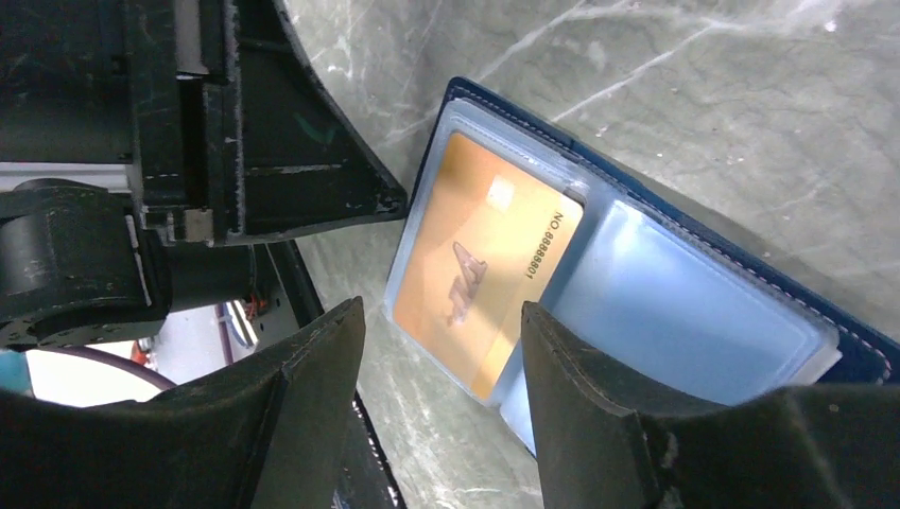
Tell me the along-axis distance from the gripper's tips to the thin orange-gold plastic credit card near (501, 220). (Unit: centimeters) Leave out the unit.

2.4

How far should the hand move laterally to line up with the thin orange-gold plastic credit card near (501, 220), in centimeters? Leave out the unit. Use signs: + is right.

2.0

